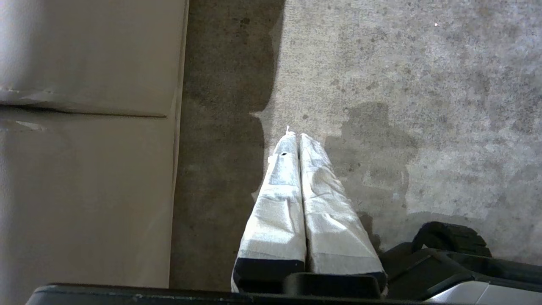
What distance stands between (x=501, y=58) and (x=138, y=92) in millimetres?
625

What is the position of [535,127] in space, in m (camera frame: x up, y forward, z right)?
(0.060, 0.525, 0.510)

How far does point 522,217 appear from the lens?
54.8 centimetres

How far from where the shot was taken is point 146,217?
0.29m

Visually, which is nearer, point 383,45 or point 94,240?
point 94,240

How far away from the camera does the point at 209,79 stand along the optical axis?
1.701 feet

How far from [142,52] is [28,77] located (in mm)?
121

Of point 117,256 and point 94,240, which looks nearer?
point 94,240

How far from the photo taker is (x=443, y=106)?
1.714 ft

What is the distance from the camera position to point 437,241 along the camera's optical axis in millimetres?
502

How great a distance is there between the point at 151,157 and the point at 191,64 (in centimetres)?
28.0

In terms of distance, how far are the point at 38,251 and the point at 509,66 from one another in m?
0.72

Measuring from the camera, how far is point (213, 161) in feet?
1.76

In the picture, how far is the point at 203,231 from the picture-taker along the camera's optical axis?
55.5cm

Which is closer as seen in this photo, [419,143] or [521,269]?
[521,269]

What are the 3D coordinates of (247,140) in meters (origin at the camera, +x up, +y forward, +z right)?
(0.034, 0.533, -0.046)

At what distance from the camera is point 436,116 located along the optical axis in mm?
525

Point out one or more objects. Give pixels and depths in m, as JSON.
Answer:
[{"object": "pale cabinet panel", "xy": [84, 169], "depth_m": 0.186}]
